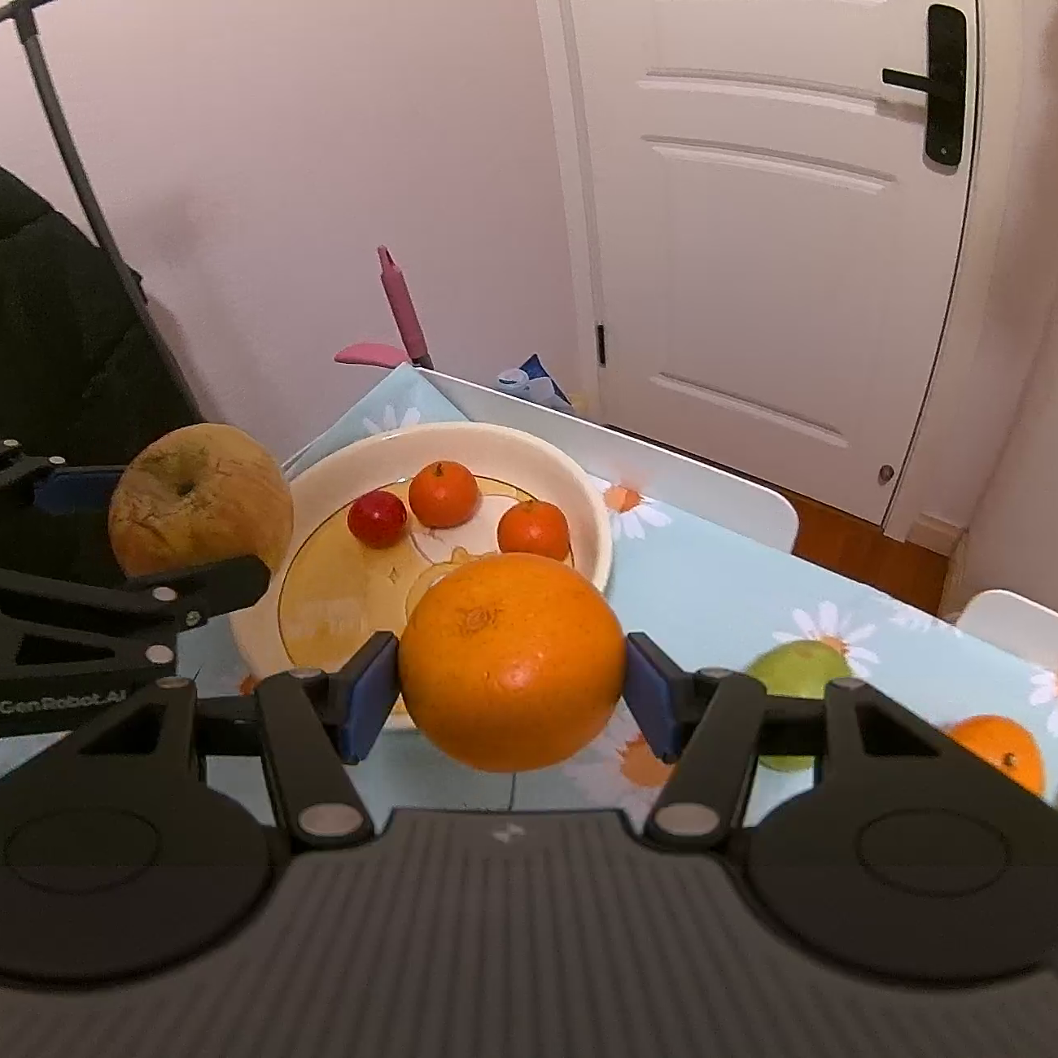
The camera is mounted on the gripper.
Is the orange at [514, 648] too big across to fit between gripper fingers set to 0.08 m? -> nope
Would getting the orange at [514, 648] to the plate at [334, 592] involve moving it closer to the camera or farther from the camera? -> farther
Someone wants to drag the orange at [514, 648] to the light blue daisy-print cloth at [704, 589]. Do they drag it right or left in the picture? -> right
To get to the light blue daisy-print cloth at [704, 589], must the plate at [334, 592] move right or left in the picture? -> right
